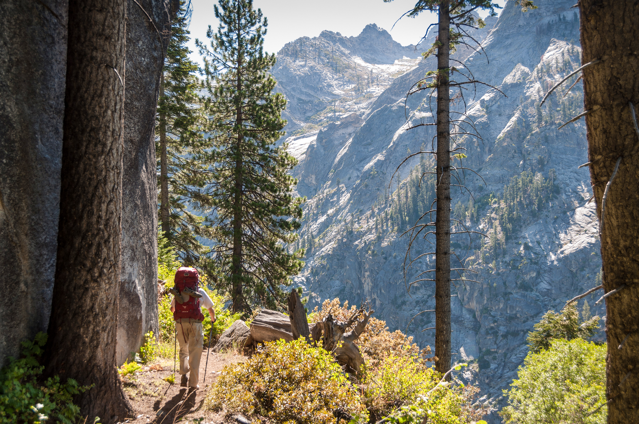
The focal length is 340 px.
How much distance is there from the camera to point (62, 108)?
380 cm

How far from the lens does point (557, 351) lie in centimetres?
1537

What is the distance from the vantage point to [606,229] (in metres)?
2.57

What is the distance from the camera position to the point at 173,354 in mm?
6695

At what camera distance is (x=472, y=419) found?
593 cm

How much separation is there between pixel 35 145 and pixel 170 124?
38.3 feet

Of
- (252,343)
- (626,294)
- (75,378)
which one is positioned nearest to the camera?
(626,294)

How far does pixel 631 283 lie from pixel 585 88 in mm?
1477

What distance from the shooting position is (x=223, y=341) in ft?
25.6

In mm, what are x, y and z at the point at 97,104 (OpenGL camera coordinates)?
(-2252, 1093, -3438)

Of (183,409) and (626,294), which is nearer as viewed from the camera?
(626,294)

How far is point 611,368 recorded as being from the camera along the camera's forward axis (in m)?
2.57

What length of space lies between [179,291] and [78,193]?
226cm

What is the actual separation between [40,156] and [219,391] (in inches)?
135

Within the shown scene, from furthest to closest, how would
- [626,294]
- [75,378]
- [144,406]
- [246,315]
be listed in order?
[246,315] → [144,406] → [75,378] → [626,294]

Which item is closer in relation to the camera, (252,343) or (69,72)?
(69,72)

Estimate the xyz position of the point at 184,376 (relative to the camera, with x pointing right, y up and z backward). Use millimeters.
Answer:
(-2088, -2545, -5227)

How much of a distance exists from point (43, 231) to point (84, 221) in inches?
25.0

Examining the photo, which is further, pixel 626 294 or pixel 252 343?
pixel 252 343

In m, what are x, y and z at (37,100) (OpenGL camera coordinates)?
(-2.97, 1.17, -3.57)

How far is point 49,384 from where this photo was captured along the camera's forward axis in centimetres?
311

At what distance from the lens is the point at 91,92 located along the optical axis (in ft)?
11.2

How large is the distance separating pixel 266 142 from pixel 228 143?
155 centimetres
